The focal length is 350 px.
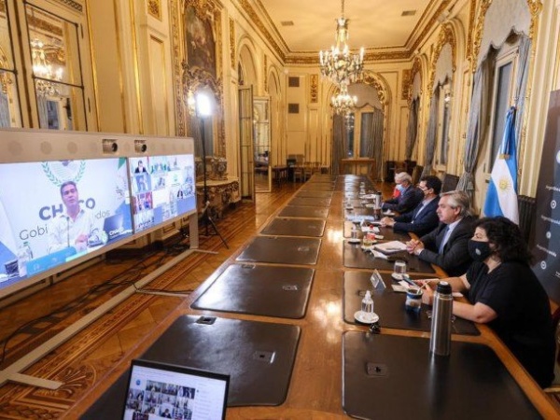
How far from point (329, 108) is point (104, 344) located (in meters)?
10.9

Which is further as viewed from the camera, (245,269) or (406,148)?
(406,148)

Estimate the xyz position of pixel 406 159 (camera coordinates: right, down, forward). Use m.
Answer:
(3.95, -1.59, 10.82)

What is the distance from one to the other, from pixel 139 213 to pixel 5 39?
5.88 ft

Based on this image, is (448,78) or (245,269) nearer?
(245,269)

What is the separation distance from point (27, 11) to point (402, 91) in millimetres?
10485

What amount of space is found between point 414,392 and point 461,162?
5.82m

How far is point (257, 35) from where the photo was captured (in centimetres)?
842

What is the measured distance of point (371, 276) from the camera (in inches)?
71.4

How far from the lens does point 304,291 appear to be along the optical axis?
1.64 m

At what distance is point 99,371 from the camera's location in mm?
2051

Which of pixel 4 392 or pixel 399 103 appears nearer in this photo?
pixel 4 392

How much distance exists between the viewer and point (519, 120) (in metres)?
3.70

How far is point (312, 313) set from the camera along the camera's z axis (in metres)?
1.43

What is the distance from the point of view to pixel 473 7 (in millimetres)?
5340

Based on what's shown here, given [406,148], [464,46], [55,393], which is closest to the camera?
[55,393]

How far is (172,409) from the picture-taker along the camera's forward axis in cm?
79

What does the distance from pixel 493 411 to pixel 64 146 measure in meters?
2.55

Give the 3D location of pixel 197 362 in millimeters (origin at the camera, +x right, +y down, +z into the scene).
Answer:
(-262, 485, 1101)

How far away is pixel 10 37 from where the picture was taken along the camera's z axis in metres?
2.92

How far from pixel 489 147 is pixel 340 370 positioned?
496cm

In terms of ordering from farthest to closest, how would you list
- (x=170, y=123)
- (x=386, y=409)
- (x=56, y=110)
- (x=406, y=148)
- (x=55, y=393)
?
(x=406, y=148)
(x=170, y=123)
(x=56, y=110)
(x=55, y=393)
(x=386, y=409)

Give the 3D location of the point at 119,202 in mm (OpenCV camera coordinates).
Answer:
(-1299, -64, 2795)
